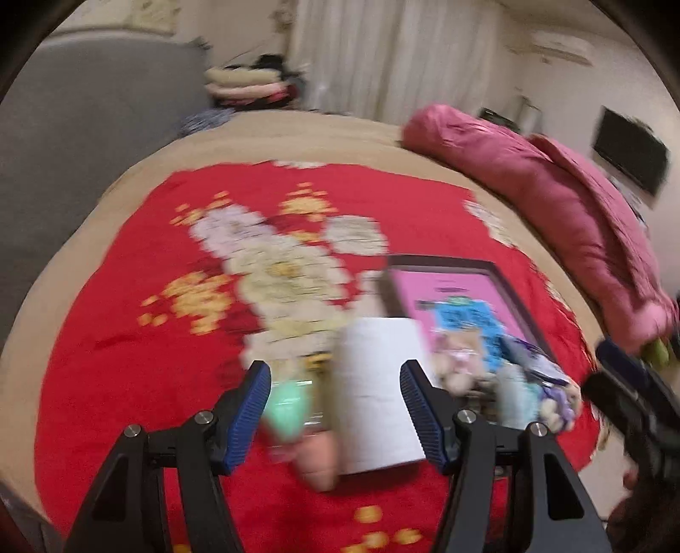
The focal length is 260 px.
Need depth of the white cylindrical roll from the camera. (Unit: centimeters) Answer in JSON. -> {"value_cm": 17.7}
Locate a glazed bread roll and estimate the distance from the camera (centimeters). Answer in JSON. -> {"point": null, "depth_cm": null}
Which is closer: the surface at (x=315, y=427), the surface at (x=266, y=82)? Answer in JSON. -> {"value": "surface at (x=315, y=427)"}
